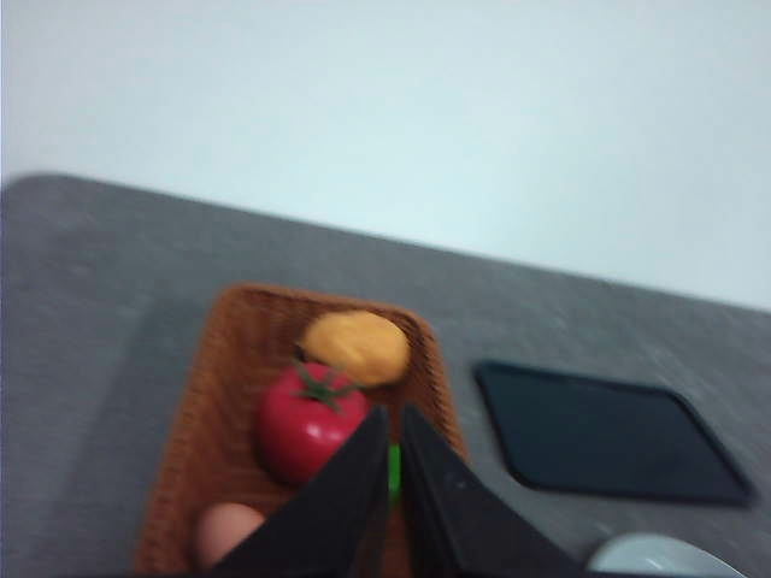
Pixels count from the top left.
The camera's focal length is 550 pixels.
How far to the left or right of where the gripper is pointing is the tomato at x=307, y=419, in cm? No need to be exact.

left 6 centimetres

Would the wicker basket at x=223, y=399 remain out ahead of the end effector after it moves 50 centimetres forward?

no

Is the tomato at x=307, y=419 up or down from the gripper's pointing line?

down

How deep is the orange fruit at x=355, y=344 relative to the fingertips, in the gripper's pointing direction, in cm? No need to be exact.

31 centimetres

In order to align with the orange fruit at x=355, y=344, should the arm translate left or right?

left

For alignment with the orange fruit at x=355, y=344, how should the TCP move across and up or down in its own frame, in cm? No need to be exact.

left 3 centimetres, down 13 centimetres

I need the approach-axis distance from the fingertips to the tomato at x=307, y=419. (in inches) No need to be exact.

8 inches

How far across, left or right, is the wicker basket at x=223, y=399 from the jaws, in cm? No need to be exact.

left 13 centimetres

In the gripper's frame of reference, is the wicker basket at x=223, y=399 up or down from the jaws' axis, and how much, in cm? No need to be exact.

down 15 centimetres

